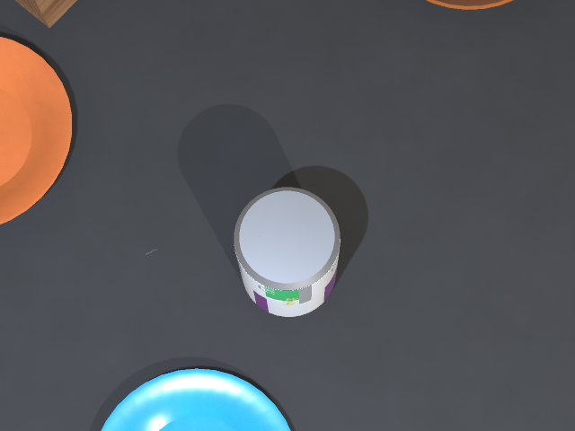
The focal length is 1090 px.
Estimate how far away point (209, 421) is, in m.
0.822
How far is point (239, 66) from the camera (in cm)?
90.4
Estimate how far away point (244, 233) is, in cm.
75.2
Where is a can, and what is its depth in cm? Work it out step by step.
Pixel: (287, 250)
Edges: (235, 251), (338, 251)
Apparent size = 338 - 235 = 103 px
Real size ≈ 7.1 cm
Distance from the camera = focal length × real size / apparent size = 1090 × 7.1 / 103 = 75.1 cm
